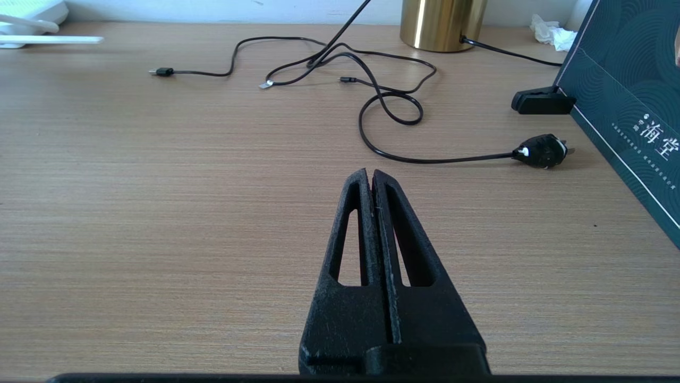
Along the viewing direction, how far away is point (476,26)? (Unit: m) About 0.480 m.
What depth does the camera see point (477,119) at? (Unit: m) About 0.377 m.
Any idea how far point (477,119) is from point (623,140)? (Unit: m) About 0.131 m.
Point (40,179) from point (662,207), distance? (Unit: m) About 0.532 m.
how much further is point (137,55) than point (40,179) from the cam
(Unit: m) About 0.178 m.
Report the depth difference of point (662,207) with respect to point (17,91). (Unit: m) About -0.144 m.
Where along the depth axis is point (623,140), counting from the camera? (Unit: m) About 0.312 m.
